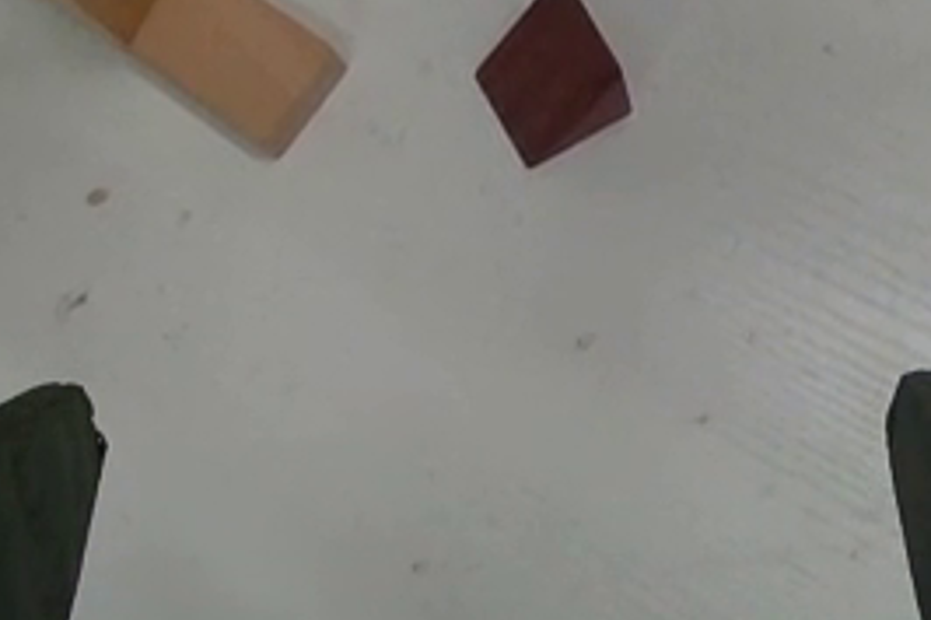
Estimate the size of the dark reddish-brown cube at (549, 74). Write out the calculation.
Actual size ~ 3.2 cm
Edges: (519, 21), (585, 137)
Apparent size = sqrt((585 - 519)**2 + (137 - 21)**2) = 133 px
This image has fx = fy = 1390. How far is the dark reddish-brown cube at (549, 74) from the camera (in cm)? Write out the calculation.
Distance = focal length * actual size / apparent size = 1390 * 3.2 / 133 = 33.4 cm
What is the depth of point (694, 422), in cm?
31.4
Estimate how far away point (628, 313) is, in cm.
32.2
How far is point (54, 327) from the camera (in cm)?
34.3
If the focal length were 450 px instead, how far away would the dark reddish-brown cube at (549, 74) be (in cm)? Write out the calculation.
Distance = focal length * actual size / apparent size = 450 * 3.2 / 133 = 10.8 cm
